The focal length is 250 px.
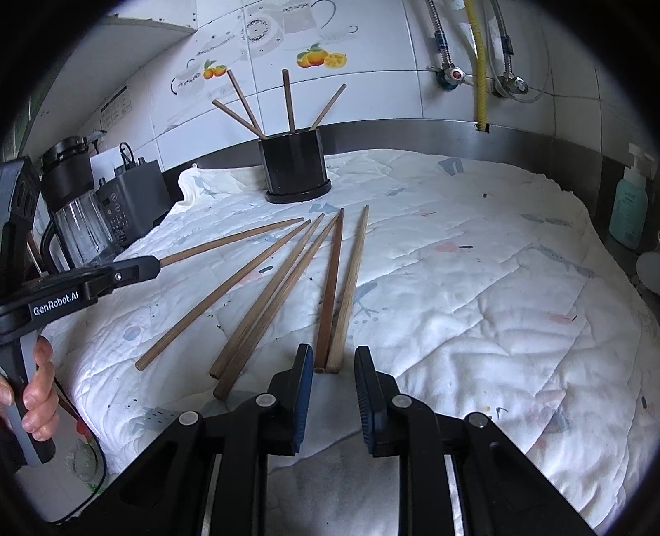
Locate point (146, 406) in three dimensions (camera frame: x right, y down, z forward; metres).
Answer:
(-0.119, 0.078, 0.116)

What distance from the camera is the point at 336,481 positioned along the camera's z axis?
8.1cm

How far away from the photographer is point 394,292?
0.557 ft

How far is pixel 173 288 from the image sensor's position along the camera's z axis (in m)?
0.228

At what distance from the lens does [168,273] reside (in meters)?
0.258

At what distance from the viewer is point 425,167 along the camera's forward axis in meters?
0.400

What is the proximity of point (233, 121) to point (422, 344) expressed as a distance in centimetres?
58.5

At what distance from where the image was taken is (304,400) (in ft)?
0.286

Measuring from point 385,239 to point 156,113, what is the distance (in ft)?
2.284

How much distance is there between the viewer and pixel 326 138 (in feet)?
1.451

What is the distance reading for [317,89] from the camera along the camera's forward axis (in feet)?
1.303

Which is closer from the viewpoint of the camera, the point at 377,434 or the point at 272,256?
the point at 377,434

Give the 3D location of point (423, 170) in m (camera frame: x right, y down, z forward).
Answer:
(0.165, -0.204, 0.400)

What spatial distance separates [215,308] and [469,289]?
194mm

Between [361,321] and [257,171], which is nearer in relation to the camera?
[361,321]

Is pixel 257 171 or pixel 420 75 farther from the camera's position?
pixel 257 171

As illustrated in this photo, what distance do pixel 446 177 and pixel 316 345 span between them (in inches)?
15.35

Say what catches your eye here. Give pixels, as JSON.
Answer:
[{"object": "blender", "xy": [78, 206]}]
